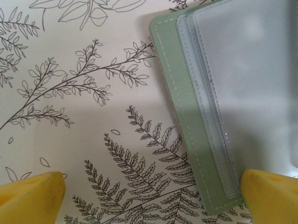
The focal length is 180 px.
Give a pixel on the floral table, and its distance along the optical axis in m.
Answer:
[70, 139], 0.098 m

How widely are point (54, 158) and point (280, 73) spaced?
127 millimetres

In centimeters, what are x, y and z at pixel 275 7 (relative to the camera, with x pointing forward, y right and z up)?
(9.0, 6.3, 5.2)

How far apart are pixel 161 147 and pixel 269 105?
0.059 m

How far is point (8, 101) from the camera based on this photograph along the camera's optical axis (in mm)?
98

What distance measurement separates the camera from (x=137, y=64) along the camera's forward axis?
0.097m

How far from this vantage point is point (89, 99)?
98 mm

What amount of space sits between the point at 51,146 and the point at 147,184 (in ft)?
0.186

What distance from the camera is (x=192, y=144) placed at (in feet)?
0.294

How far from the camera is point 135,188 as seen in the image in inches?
3.88

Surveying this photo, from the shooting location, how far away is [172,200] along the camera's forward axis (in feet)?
0.323

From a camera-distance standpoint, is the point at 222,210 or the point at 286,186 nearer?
the point at 286,186

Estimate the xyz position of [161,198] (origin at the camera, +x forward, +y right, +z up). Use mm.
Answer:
(99, 6, -47)

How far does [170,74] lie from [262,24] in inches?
2.05

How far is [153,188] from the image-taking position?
0.099 meters

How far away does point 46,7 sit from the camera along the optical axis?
0.319 ft

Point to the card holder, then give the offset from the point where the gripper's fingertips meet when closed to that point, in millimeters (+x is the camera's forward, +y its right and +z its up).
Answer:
(183,117), offset (-4, 14, 32)

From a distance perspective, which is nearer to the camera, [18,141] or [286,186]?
[286,186]

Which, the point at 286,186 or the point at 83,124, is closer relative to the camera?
the point at 286,186
